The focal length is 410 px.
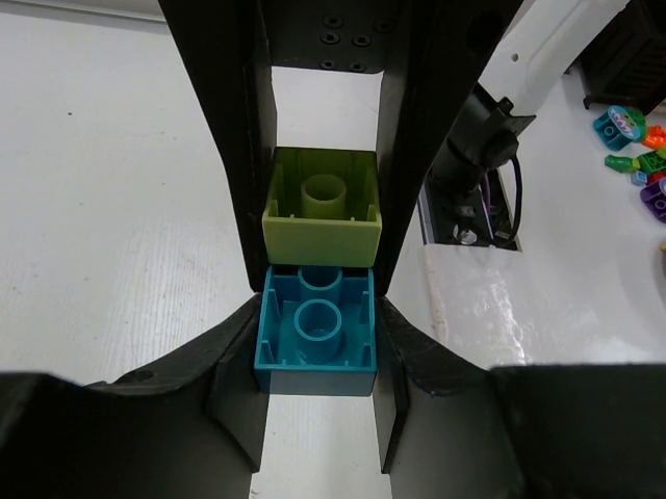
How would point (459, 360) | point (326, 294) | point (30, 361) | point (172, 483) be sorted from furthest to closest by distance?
point (30, 361) > point (326, 294) > point (459, 360) > point (172, 483)

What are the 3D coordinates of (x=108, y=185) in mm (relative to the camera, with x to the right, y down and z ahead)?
(-246, -76, 437)

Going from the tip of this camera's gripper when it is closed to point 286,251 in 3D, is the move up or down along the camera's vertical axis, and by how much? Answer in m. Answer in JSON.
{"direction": "up", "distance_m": 0.017}

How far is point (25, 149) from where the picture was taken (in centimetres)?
43.7

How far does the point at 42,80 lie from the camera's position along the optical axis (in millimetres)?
483

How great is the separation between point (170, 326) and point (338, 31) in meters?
0.332

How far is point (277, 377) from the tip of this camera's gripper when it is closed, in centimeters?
4.4

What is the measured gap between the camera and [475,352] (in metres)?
0.426

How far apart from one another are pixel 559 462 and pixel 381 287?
102 mm

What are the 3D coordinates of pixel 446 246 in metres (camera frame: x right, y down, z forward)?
(0.130, -0.010, 0.479)

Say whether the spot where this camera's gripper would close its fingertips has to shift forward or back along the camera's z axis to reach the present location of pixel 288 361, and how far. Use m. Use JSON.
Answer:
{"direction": "back", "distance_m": 0.033}

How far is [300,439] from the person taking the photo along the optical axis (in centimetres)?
35.9

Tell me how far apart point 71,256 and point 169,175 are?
0.431ft

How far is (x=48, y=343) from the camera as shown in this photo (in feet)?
1.165

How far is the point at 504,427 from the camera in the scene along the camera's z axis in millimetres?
35

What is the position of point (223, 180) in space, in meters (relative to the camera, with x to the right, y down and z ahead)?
(-0.130, -0.086, 0.468)

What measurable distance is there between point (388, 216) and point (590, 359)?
44.8cm

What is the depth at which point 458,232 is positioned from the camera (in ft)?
1.606

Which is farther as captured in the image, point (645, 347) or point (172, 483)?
point (645, 347)

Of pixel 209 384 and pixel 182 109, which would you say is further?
pixel 182 109

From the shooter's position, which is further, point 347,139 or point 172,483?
point 347,139

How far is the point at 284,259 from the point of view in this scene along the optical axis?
0.120 m

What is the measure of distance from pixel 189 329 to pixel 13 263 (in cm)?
17.8

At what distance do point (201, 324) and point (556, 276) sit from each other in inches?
16.25

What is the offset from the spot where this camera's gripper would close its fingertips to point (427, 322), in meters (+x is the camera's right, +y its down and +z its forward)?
(0.103, 0.056, 0.285)

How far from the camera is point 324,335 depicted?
123 millimetres

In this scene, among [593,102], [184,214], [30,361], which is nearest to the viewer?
[30,361]
